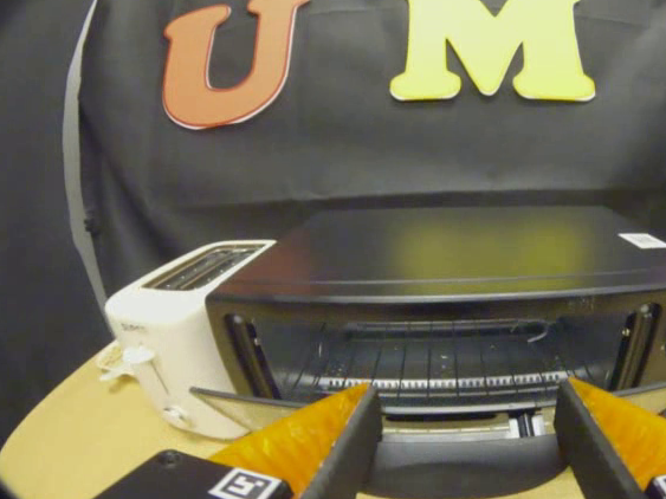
[request] What is the depth value of the spot at (477, 250)?
[reply] The depth is 238 mm.
[request] which of the black toaster oven located at (473, 267) and the white slot toaster located at (178, 332) does the camera see from farther away
[reply] The white slot toaster is the farther one.
[request] Does the camera see the spot at (534, 335) from a shorter distance than the spot at (420, 96)? Yes or no?
[reply] yes
[request] How far away does the spot at (405, 362) sit from the point where this was shot?
[reply] About 339 mm.
[request] Roughly how much farther back than the spot at (479, 296) is the spot at (185, 429)?
[reply] The spot at (185, 429) is farther by 159 mm.
[request] Along the viewing direction, how far away is the spot at (198, 363)?
[reply] About 276 mm from the camera.
